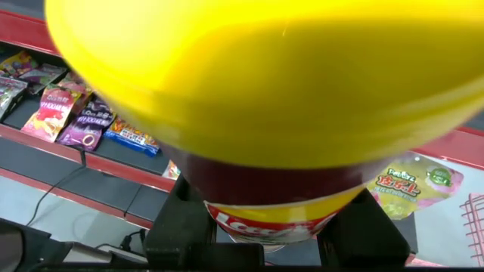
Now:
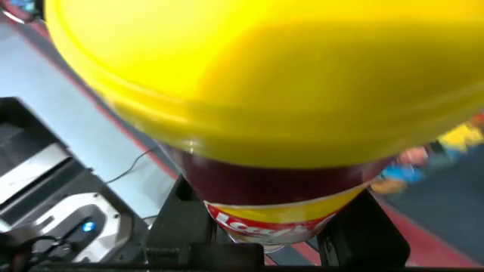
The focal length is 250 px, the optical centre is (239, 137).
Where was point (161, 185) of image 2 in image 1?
[83, 222]
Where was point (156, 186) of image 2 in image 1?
[77, 225]
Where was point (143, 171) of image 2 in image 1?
[53, 215]
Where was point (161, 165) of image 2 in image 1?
[76, 198]
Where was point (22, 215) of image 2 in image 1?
out of view
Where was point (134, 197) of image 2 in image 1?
hidden
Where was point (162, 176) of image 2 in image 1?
[81, 212]
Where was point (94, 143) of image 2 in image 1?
out of view
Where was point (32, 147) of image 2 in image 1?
out of view
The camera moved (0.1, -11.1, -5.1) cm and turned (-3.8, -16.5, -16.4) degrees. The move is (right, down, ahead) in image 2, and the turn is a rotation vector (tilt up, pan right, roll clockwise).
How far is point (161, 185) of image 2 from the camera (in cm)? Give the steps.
In image 1: (83, 222)
Lens distortion: small
Corrected for the turn = (83, 222) rotated by (3.8, 16.5, 16.4) degrees = (158, 163)
Shift in y = 163 - 185 = -22 px
Pixels from centre = 163 - 137 = 26 px
Depth = (focal length * move down - pixels from centre * move ahead) / shift = (250 * (-11.1) - 26 * (-5.1)) / (-22) = (-2775 - (-132.6)) / (-22) = -2642.4 / (-22) = 120.1 cm
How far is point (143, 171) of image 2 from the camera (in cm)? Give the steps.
In image 1: (53, 215)
Lens distortion: small
Corrected for the turn = (53, 215) rotated by (3.8, 16.5, 16.4) degrees = (139, 150)
Shift in y = 150 - 171 = -21 px
Pixels from centre = 150 - 137 = 13 px
Depth = (focal length * move down - pixels from centre * move ahead) / shift = (250 * (-11.1) - 13 * (-5.1)) / (-21) = (-2775 - (-66.3)) / (-21) = -2708.7 / (-21) = 129.0 cm
